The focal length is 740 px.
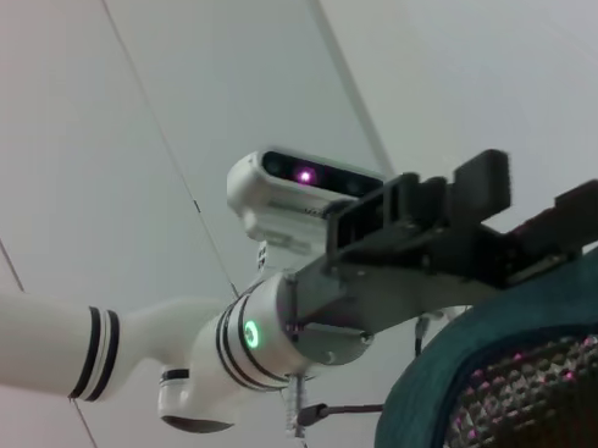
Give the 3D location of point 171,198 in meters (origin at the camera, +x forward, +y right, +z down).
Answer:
(1.676, -0.288, -0.058)

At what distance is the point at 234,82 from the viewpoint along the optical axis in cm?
171.2

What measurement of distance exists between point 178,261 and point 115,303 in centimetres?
16.3

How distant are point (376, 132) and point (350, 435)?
68.7cm

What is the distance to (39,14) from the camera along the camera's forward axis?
5.389ft

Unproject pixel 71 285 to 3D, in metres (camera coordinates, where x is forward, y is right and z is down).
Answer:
(1.628, -0.496, 0.134)

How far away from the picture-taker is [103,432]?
1.546 m

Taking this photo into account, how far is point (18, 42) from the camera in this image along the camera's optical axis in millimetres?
1639

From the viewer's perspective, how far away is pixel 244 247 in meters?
1.688

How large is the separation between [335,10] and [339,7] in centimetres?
3.2

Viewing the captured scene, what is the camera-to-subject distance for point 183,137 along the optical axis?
1690 millimetres

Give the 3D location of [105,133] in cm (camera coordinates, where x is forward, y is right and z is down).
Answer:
(166.5, -43.0, -20.1)

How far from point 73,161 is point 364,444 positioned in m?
0.907

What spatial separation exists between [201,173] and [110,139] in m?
0.214

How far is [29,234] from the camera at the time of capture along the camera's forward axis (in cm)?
162.6

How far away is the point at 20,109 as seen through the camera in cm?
164.0

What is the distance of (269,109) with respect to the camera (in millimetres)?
1721

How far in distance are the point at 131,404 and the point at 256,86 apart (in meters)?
0.761
